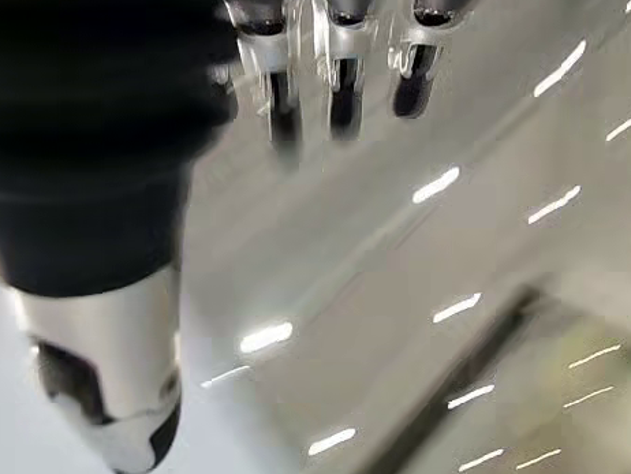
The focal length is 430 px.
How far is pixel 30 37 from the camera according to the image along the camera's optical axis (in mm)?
44

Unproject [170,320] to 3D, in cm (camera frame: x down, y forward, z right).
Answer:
(1.4, 7.4, -2.5)

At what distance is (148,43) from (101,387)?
56 millimetres

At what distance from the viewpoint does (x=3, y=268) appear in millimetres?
61

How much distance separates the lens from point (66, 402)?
75 millimetres

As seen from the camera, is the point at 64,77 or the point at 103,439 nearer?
the point at 64,77

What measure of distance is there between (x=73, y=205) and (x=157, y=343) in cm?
2.9

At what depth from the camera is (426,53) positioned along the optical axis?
13.4 cm

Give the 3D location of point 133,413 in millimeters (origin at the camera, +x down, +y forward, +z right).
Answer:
(32, 78, -33)

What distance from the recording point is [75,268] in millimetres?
60

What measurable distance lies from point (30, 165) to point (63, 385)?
0.042 metres

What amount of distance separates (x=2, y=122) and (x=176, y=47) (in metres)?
0.022

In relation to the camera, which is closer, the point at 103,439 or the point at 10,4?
the point at 10,4

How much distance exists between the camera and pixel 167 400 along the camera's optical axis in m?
0.083

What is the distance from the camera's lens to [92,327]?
6.6 cm

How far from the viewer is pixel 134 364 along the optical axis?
0.238ft

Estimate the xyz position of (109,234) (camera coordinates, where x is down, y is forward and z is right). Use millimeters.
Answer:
(0, 59, -29)

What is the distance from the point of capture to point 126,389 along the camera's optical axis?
0.244 feet
